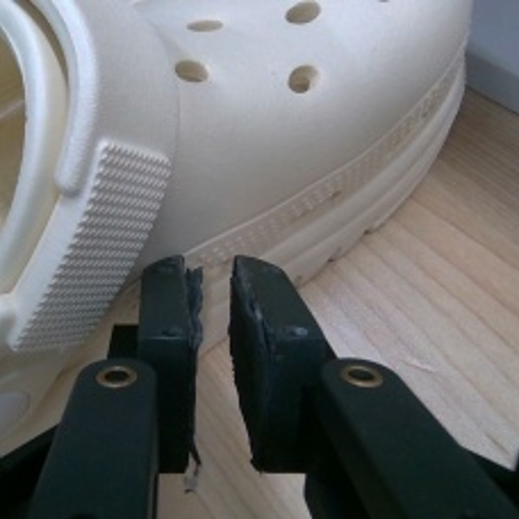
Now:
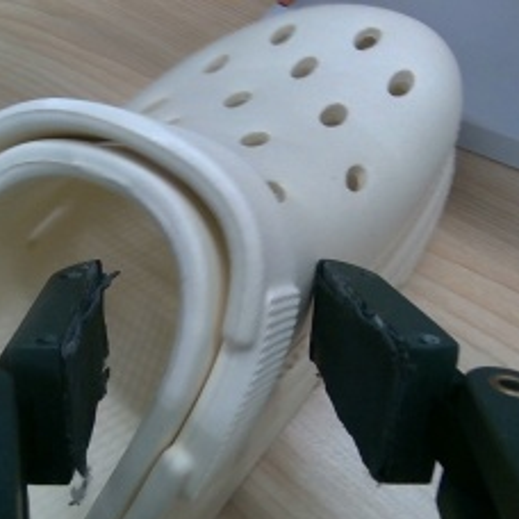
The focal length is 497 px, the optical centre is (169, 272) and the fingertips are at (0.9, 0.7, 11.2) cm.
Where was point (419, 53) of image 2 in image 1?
out of view
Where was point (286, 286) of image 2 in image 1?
[145, 150]
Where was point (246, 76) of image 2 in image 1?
out of view
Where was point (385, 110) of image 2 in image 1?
[363, 14]
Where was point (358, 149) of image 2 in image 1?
[316, 49]
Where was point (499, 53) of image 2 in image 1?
out of view
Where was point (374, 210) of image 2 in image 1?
[317, 117]
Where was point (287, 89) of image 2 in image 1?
out of view
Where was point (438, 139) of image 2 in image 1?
[421, 56]
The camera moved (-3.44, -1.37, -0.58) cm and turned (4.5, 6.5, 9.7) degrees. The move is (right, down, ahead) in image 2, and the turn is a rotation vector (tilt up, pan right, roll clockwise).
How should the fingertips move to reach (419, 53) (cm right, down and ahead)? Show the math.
In image 1: out of view, so can't triangulate
Depth by eye ≈ 13.4 cm
Right of the camera = (x − centre x) × depth ÷ focal length = (419 − 169) × 13.4 ÷ 497 = 6.7 cm
Down from the camera = (y − centre y) × depth ÷ focal length = (53 − 272) × 13.4 ÷ 497 = -5.9 cm
From the fingertips = (right, down, depth) − fingertips = (6.7, -5.9, 13.4) − (0.9, 0.7, 11.2) = (5.8, -6.6, 2.2) cm
Between the fingers? no
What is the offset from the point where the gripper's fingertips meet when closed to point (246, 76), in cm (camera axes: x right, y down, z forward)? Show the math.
In image 1: out of view, so can't triangulate
Depth by eye ≈ 14.0 cm
Right of the camera = (x − centre x) × depth ÷ focal length = (246 − 169) × 14.0 ÷ 497 = 2.2 cm
Down from the camera = (y − centre y) × depth ÷ focal length = (76 − 272) × 14.0 ÷ 497 = -5.5 cm
From the fingertips = (right, down, depth) − fingertips = (2.2, -5.5, 14.0) − (0.9, 0.7, 11.2) = (1.3, -6.2, 2.8) cm
Between the fingers? no
